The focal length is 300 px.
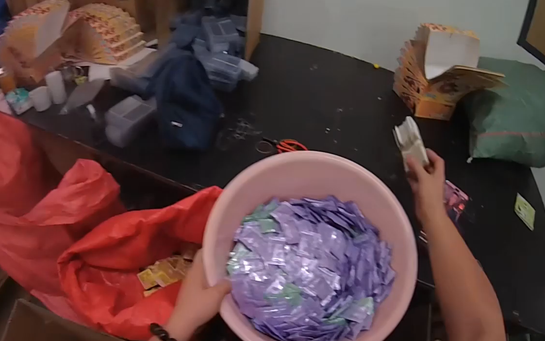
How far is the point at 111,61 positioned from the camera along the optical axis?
1048 mm

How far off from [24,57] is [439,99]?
159.7 centimetres

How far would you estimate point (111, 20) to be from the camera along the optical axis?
40.11 inches

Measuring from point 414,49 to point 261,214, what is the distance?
0.880 metres

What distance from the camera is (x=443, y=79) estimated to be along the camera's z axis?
857 millimetres

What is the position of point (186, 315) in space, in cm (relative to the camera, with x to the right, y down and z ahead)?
(-10.4, 18.2, 33.1)

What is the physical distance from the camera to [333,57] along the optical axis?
1382mm

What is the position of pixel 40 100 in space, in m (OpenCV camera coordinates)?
(-0.809, -0.283, 0.812)

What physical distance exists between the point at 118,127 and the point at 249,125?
14.11 inches

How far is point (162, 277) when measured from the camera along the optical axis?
0.618 meters

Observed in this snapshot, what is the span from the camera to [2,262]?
586 millimetres

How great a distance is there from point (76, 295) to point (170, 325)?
0.327 m

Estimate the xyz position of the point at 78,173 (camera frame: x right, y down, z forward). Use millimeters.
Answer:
(-432, -4, 569)

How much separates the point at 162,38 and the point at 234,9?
30.8 centimetres

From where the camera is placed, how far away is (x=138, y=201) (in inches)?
51.96

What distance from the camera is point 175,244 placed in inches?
29.23

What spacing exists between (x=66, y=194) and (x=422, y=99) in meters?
1.127

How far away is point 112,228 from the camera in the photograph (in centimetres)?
56.5
